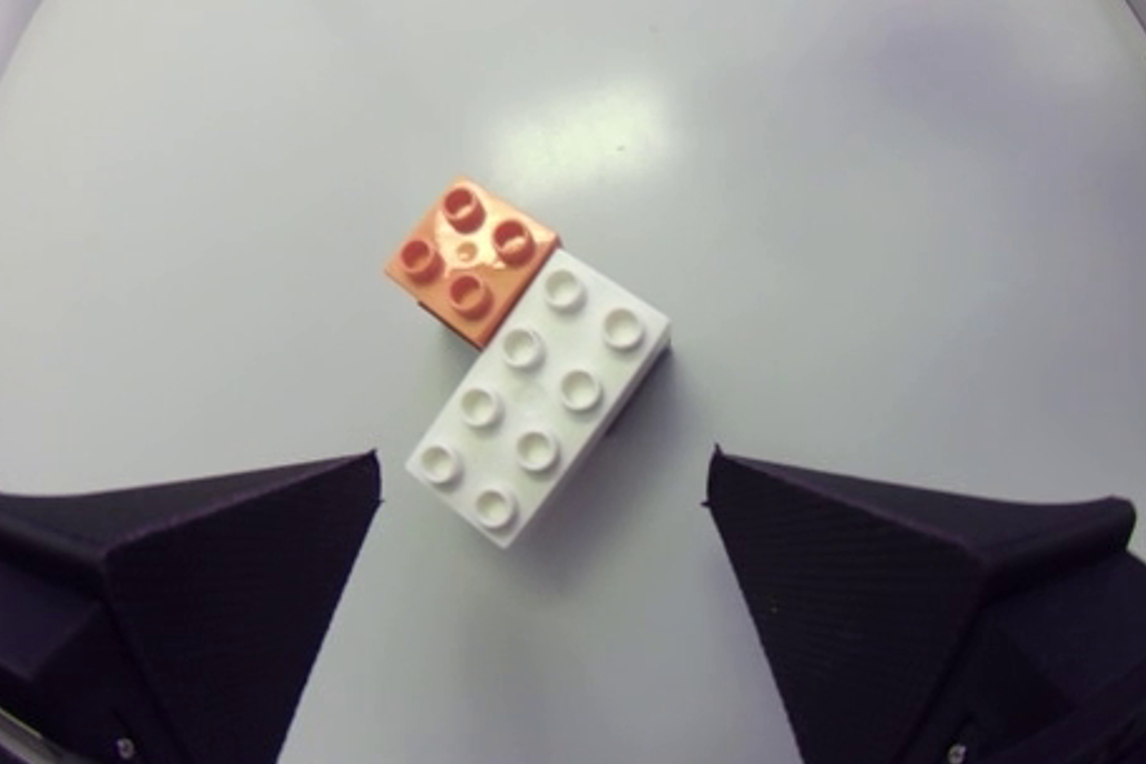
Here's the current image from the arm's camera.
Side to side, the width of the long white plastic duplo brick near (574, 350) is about 3.2 centimetres.
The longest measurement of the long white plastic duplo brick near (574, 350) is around 6.2 centimetres.
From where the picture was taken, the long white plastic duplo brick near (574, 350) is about 12.5 centimetres away.
